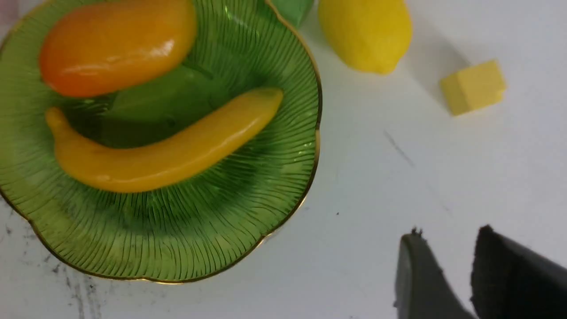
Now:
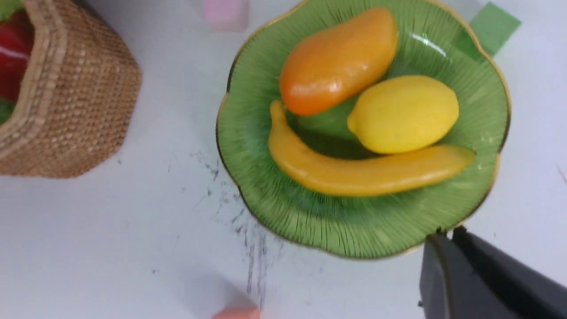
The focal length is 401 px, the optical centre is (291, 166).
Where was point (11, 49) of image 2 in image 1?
out of view
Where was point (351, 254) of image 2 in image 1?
[184, 271]
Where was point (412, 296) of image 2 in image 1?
[269, 293]
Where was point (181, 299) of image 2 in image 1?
out of view
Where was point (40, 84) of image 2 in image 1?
out of view
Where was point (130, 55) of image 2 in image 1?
out of view
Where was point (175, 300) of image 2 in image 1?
out of view
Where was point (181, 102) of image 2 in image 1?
out of view
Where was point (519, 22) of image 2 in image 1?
out of view
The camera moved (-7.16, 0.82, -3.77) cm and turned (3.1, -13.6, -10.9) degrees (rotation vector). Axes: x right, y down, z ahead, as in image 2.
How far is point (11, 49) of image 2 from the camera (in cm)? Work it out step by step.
In image 1: out of view, so can't triangulate
Depth by eye ≈ 34.7 cm
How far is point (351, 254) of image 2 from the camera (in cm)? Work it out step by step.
In image 1: (184, 271)
Lens distortion: small
With the camera's turn undone = (184, 271) rotated by (-3.1, 13.6, 10.9) degrees = (261, 277)
Shift in x = 261 - 351 = -90 px
Pixels from centre = 261 - 291 = -30 px
Depth = (focal length * move right - pixels from centre * move ahead) / shift = (401 * (-7.16) - (-30) * (-3.77)) / (-90) = (-2871.16 - 113.1) / (-90) = -2984.26 / (-90) = 33.2 cm
